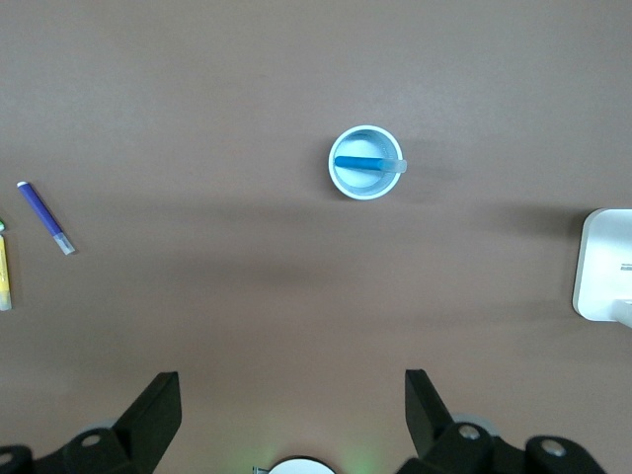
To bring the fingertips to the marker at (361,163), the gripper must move 71 mm to the right, 118 mm up and 350 mm forward.
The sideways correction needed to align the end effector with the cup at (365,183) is 84 mm to the right.
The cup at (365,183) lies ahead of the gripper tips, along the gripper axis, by 409 mm.
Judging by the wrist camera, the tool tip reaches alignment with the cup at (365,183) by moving up.
